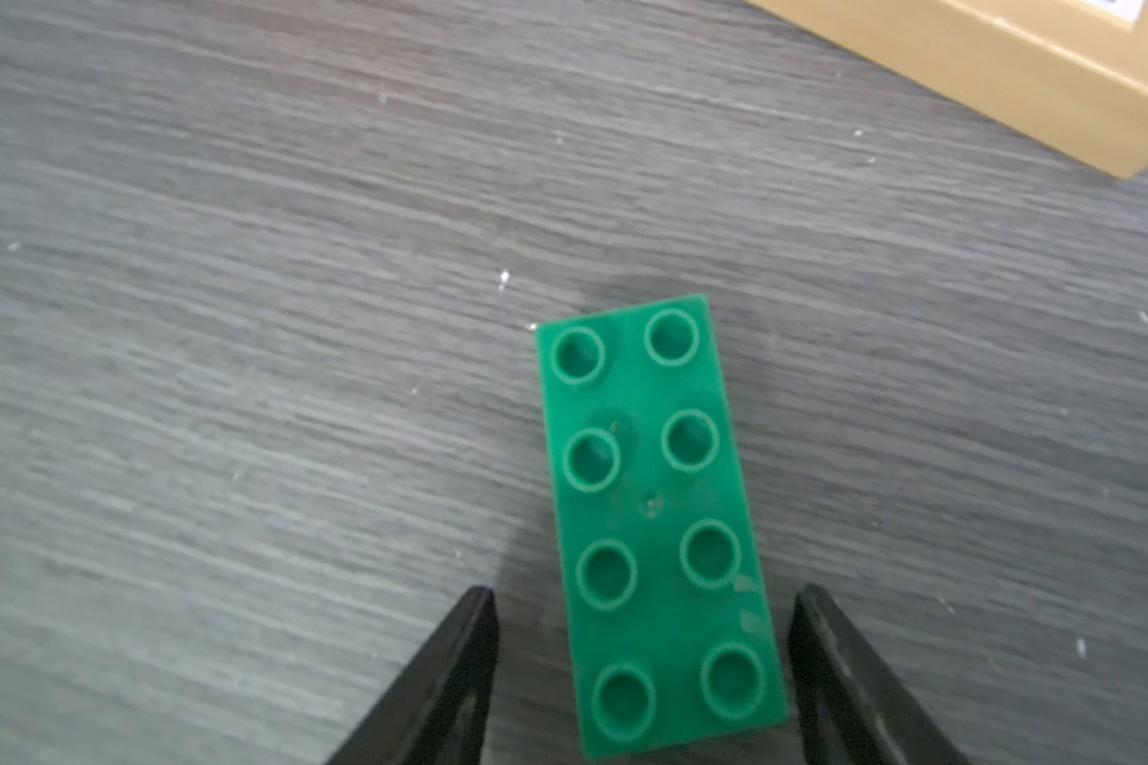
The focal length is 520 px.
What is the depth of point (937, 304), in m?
0.110
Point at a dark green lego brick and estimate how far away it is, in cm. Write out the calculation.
Location: (677, 675)
Edge pixels: (558, 543), (748, 508)
Span in pixels = √((748 − 558)² + (543 − 508)²) = 193 px
Actual span ≈ 2.9 cm
Depth = focal length × actual span ÷ span in pixels = 520 × 2.9 ÷ 193 = 7.8 cm
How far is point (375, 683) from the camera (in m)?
0.097
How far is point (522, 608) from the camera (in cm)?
9.9
